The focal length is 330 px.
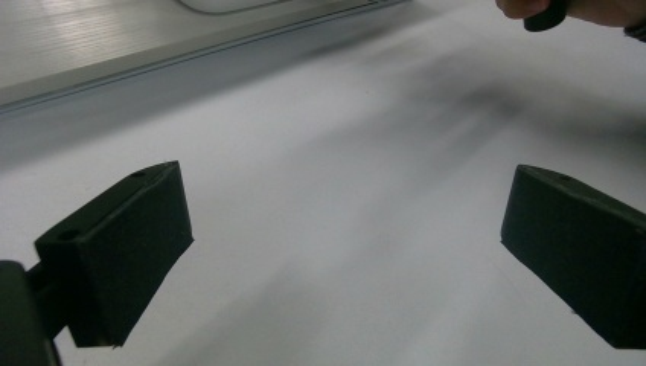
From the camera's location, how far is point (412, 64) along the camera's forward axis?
268 mm

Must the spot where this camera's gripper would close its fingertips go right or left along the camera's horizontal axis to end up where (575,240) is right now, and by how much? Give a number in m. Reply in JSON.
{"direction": "right", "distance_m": 0.042}

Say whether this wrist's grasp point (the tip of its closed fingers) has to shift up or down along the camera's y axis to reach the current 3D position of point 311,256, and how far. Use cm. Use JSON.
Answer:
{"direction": "down", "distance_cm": 2.6}

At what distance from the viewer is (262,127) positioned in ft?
0.647

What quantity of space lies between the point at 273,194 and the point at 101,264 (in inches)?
4.15

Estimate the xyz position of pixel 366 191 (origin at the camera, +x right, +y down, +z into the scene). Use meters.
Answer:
(0.024, 0.005, 0.176)

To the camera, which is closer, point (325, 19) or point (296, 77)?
point (296, 77)

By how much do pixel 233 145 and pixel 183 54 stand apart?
8.9 cm

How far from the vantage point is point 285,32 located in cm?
27.3

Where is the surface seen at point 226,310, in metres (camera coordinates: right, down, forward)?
(-0.036, 0.049, 0.126)

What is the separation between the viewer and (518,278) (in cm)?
15.3

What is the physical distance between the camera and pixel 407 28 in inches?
12.18

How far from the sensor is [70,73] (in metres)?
0.183

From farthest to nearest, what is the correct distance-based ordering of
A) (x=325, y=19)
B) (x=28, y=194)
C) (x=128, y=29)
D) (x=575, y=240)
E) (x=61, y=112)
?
1. (x=325, y=19)
2. (x=128, y=29)
3. (x=61, y=112)
4. (x=28, y=194)
5. (x=575, y=240)

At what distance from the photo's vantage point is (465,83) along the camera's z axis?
0.856 ft

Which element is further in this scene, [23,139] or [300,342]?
[23,139]

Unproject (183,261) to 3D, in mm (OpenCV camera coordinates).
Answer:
(-57, 33, 136)

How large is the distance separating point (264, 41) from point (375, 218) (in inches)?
6.89

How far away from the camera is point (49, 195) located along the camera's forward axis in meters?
0.147

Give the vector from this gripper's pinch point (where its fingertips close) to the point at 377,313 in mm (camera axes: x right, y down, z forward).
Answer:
(12, 47, 21)

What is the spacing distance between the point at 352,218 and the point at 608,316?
0.108 meters

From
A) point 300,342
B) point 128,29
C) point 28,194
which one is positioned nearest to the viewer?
point 300,342

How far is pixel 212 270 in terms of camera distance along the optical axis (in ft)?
0.444

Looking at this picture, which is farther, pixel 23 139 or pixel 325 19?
pixel 325 19

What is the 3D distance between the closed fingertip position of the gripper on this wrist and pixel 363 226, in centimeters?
5.2

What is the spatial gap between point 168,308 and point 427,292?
10.5 cm

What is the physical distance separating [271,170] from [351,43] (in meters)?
0.157
